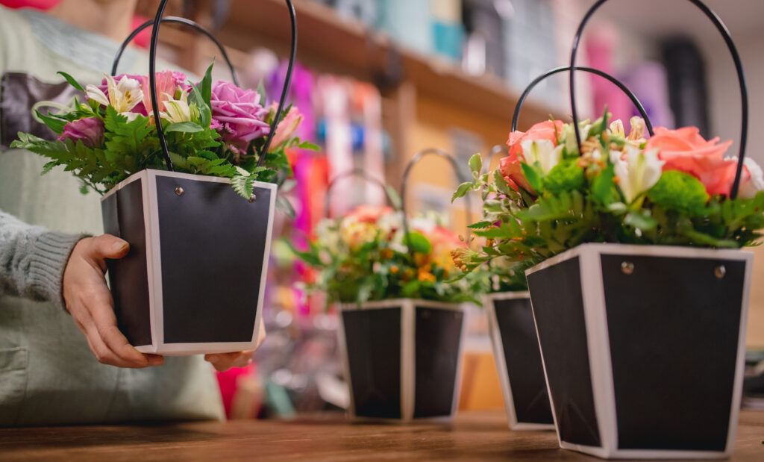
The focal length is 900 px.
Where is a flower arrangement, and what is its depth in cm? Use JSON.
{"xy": [186, 125], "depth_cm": 76.3}
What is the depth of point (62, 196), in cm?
105.1
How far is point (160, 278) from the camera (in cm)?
76.3
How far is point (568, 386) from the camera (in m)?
0.719
